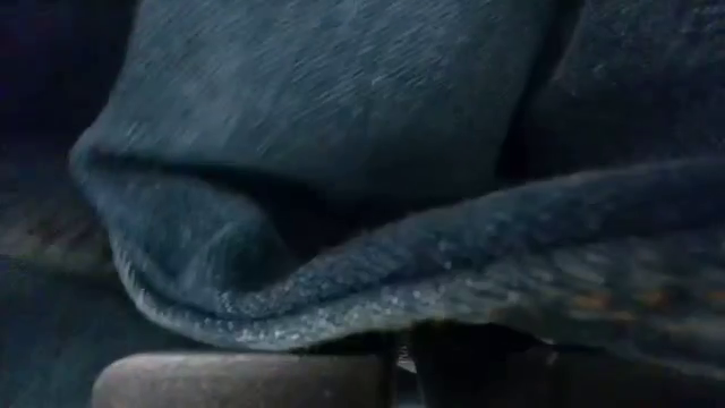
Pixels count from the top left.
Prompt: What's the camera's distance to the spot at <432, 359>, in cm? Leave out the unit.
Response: 7.3

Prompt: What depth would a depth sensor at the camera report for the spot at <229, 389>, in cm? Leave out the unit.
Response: 3.6

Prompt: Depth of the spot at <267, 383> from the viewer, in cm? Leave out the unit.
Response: 3.6

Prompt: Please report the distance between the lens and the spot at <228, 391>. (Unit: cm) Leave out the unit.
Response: 3.6

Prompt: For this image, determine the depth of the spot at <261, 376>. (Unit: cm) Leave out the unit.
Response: 3.6

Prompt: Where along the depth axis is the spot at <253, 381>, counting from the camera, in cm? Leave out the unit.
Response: 3.6

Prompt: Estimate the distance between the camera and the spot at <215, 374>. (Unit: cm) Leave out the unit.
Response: 3.6

